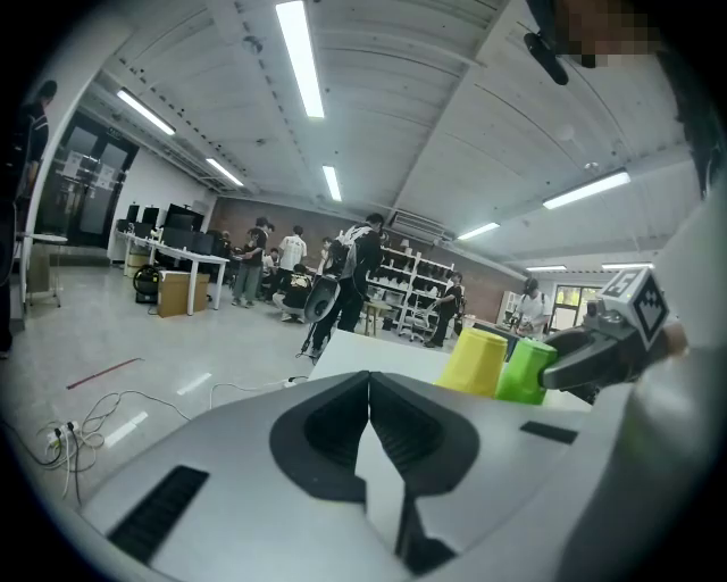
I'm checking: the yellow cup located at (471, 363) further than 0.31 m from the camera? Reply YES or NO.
NO.

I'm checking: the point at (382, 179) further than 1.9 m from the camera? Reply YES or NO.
YES.

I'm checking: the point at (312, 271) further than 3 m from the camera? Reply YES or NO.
YES.

